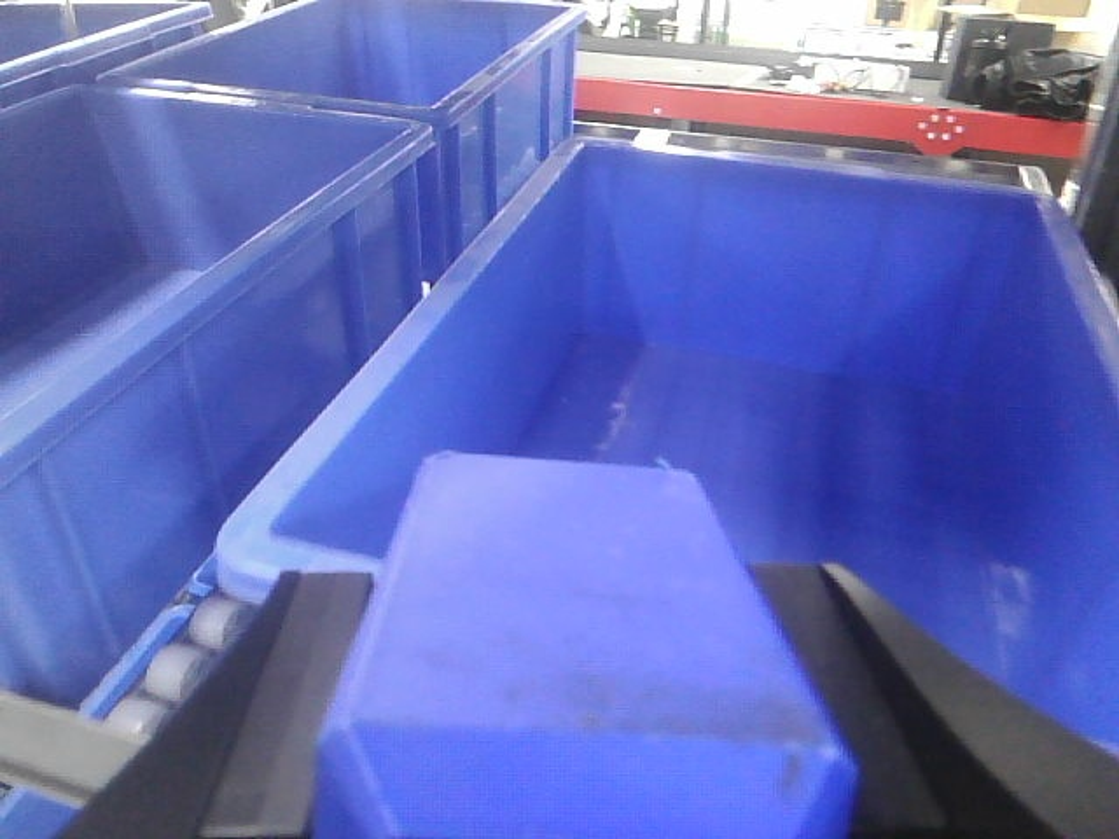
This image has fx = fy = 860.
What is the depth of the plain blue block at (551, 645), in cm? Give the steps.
True size ≈ 3.7 cm
Edges: (354, 645), (785, 645)
Size in the image = 785 - 354 = 431 px
Depth = focal length × true size / size in the image = 860 × 3.7 / 431 = 7.4 cm
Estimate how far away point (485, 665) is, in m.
0.07
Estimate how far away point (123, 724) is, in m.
0.37
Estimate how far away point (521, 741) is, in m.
0.06
